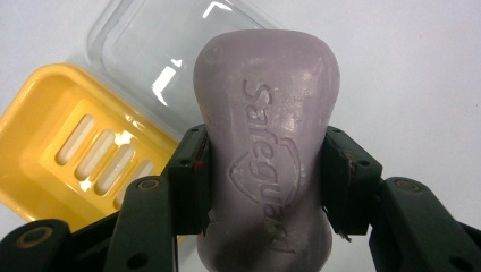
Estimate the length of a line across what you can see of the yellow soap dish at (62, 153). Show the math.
True size ≈ 9.1 cm
Opposite edges: (23, 217), (116, 97)
Apparent size = √((116 - 23)² + (217 - 97)²) = 152 px
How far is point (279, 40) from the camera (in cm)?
6.8
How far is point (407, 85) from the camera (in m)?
0.171
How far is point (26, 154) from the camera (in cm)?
16.5
